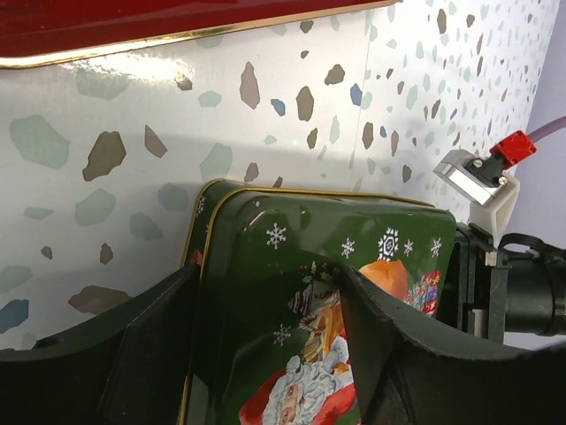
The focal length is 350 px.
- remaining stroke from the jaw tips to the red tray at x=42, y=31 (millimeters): 29
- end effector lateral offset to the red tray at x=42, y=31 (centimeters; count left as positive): 6.5
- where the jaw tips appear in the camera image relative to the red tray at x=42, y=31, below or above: below
